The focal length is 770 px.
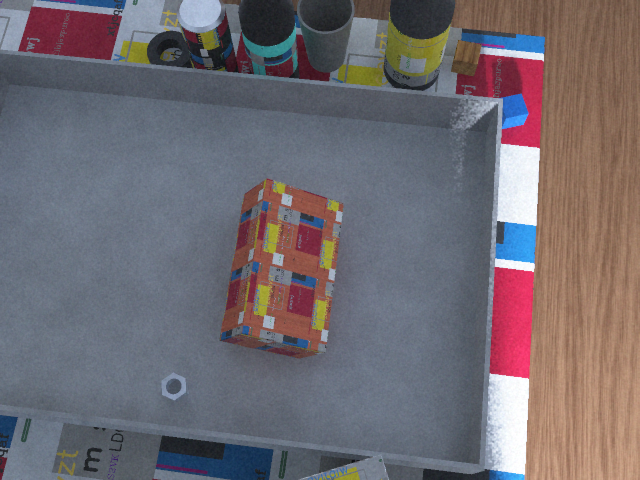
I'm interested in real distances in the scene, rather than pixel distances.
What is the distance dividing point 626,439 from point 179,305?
95.6cm

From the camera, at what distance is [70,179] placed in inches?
35.98

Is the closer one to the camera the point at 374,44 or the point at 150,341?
the point at 150,341

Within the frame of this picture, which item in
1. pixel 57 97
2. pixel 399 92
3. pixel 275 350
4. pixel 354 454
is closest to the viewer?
pixel 354 454

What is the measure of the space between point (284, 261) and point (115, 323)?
21.3 cm

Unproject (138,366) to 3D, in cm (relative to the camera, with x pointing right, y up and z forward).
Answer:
(-19.7, -13.8, 83.8)

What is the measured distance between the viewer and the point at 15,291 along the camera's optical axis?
34.22 inches

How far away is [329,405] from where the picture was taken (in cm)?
82.1

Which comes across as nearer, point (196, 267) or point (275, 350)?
point (275, 350)

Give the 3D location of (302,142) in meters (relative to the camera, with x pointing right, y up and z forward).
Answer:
(-0.021, 0.117, 0.925)

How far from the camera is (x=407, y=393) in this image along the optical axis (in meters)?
0.82

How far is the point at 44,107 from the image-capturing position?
0.95 m

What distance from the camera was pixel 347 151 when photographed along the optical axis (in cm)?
91.9

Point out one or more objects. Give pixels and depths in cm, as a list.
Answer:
- block (466, 58): 92.9 cm

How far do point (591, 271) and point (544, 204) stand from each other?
6.44 inches

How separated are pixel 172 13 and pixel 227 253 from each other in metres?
0.34

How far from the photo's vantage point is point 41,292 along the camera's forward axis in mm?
868

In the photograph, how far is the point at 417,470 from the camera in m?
0.80
